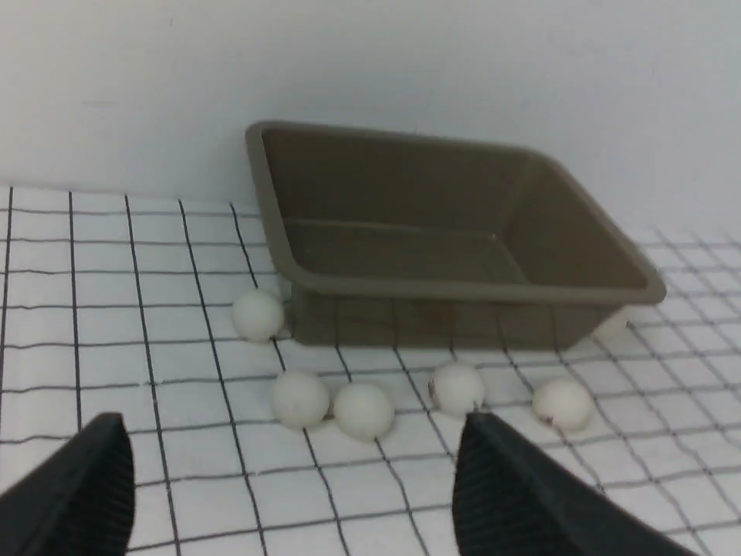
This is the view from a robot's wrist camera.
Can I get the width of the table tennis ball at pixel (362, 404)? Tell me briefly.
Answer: It's about 4.0 cm across.
